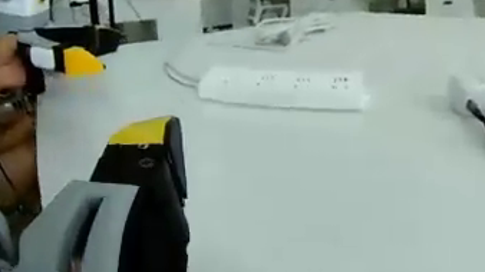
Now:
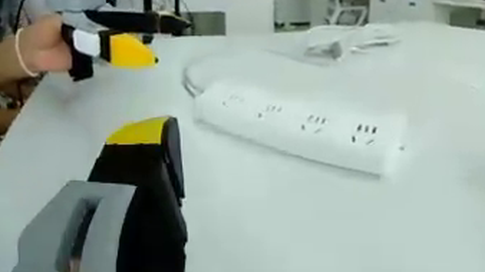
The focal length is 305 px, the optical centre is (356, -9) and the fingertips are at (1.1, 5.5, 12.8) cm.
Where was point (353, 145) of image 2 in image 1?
[333, 91]
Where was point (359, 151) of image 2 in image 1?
[338, 95]
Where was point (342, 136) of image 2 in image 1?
[323, 87]
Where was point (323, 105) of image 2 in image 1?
[302, 71]
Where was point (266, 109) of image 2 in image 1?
[262, 78]
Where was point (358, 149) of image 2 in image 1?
[337, 94]
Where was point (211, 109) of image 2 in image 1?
[214, 88]
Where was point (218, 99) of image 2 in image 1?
[218, 78]
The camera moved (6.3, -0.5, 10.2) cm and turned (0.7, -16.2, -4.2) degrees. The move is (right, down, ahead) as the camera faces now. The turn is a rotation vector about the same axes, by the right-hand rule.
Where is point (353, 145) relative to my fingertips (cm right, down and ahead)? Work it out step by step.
Same point in image 1: (333, 91)
Lens distortion: large, but it mostly cancels out here
Without the rotation = (333, 91) rotated by (-0.7, 16.2, 4.2) degrees = (413, 98)
Shift in x = 413 − 353 = 60 px
Pixels from centre = 413 − 356 = 57 px
Depth = (focal length × move right − pixels from centre × move ahead) / shift = (305 × 6.3 − 57 × 10.2) / 60 = (1921.5 − 581.4) / 60 = 1340.1 / 60 = 22.3 cm
Right of the camera ≈ -0.2 cm
Down from the camera ≈ 12.4 cm
From the fingertips = (right, down, depth) − fingertips = (-0.2, 12.4, 22.3) − (1.1, 5.5, 12.8) = (-1.3, 6.9, 9.5) cm
Between the fingers? no
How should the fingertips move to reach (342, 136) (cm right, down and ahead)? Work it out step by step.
Same point in image 1: (323, 87)
Lens distortion: large, but it mostly cancels out here
Without the rotation = (323, 87) rotated by (-0.7, 16.2, 4.2) degrees = (403, 92)
Shift in x = 403 − 342 = 61 px
Pixels from centre = 403 − 356 = 47 px
Depth = (focal length × move right − pixels from centre × move ahead) / shift = (305 × 6.3 − 47 × 10.2) / 61 = (1921.5 − 479.4) / 61 = 1442.1 / 61 = 23.6 cm
Right of the camera ≈ -1.2 cm
Down from the camera ≈ 12.3 cm
From the fingertips = (right, down, depth) − fingertips = (-1.2, 12.3, 23.6) − (1.1, 5.5, 12.8) = (-2.3, 6.8, 10.8) cm
Between the fingers? no
